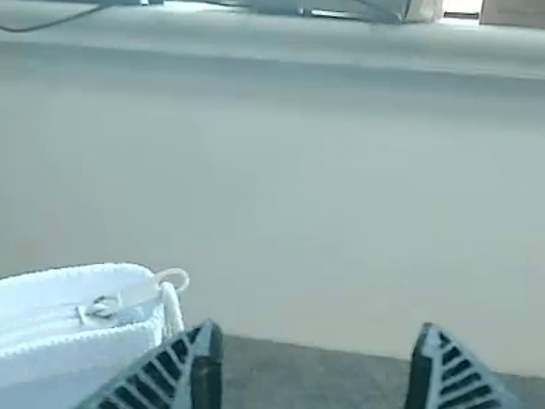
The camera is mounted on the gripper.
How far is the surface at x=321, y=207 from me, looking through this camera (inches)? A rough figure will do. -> About 20 inches.
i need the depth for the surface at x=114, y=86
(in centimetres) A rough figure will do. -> About 49 centimetres.
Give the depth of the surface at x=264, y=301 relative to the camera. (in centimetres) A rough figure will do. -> About 54 centimetres.
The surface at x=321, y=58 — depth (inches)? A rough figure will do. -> About 17 inches.
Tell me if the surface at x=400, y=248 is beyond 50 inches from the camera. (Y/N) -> N.
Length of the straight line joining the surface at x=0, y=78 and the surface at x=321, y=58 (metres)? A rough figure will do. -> About 0.26 metres.
